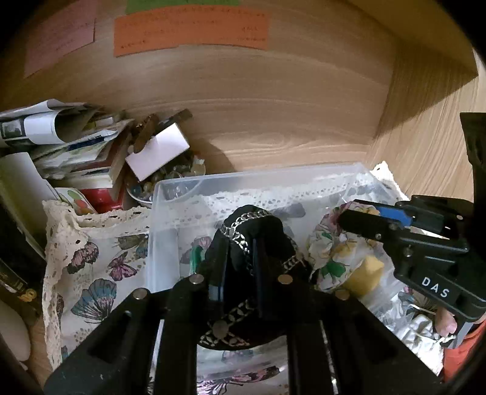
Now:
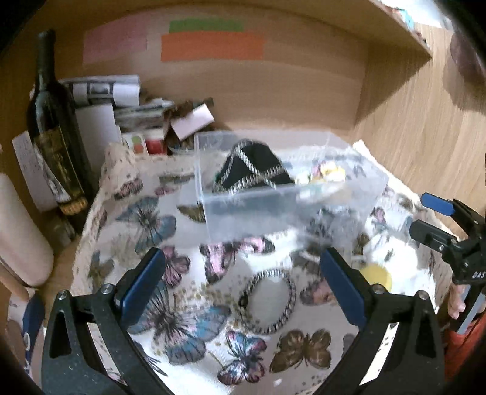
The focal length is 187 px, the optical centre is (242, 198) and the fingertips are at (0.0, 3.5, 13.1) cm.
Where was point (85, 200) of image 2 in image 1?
[33, 291]
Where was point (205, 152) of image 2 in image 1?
[178, 200]
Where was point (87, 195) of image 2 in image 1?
[33, 281]
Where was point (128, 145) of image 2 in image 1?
[67, 201]
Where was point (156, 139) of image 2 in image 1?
[103, 188]
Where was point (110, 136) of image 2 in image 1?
[40, 194]
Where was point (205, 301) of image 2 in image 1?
out of view
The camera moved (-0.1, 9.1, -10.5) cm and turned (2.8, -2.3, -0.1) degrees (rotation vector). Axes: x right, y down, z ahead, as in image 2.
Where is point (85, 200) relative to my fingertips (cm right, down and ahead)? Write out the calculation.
In image 1: (33, 291)
Lens distortion: too large to triangulate
Estimated depth: about 18.2 cm
Right of the camera: about -20.8 cm
Down from the camera: about 0.3 cm
From the fingertips = (right, down, depth) - fingertips = (-20.8, 0.3, 18.2) - (0.0, 3.5, 13.1) = (-20.8, -3.2, 5.1) cm
If I closed now, would that point be between the fingertips? no
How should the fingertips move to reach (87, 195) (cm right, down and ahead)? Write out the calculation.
In image 1: (33, 281)
Lens distortion: too large to triangulate
Estimated depth: about 18.8 cm
Right of the camera: about -21.1 cm
Down from the camera: about -0.3 cm
From the fingertips = (right, down, depth) - fingertips = (-21.1, -0.3, 18.8) - (0.0, 3.5, 13.1) = (-21.1, -3.8, 5.7) cm
If I closed now, would that point be between the fingertips? no
